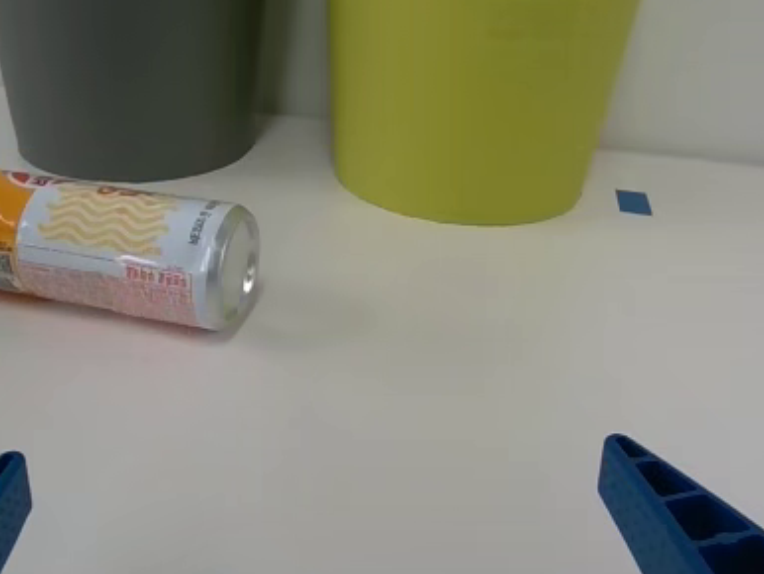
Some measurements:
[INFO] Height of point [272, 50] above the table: 5.1 centimetres
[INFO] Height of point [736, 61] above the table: 7.2 centimetres
